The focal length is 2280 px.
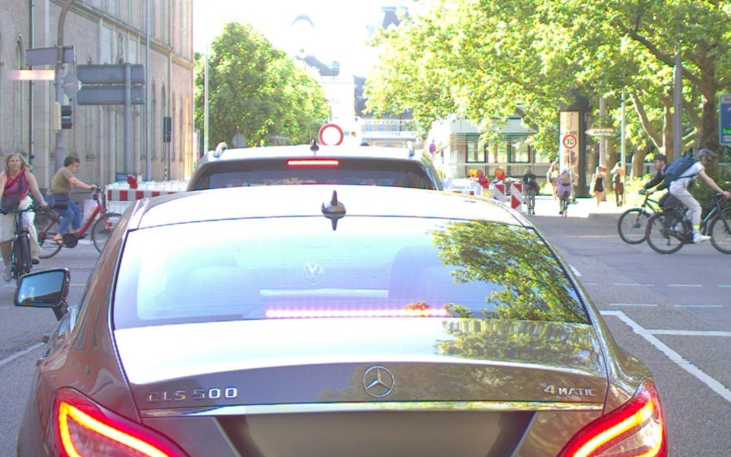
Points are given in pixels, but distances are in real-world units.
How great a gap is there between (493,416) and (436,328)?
49 cm

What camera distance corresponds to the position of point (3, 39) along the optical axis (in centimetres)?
5029

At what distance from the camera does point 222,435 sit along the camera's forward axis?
5.69 m

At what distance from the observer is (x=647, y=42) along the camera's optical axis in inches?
2759

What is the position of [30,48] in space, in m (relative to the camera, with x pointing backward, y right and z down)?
(-53.90, -7.90, -4.22)

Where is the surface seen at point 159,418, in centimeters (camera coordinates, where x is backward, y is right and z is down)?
(-574, -51, 47)

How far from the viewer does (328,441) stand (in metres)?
5.70

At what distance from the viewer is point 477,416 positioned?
5.73 metres

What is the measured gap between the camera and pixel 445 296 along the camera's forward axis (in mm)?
6690

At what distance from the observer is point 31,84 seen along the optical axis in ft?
177

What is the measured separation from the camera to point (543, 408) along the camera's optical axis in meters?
5.73

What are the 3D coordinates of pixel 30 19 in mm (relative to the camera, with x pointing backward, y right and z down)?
(-53820, -7890, -4893)

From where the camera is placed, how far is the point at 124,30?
68.4 m
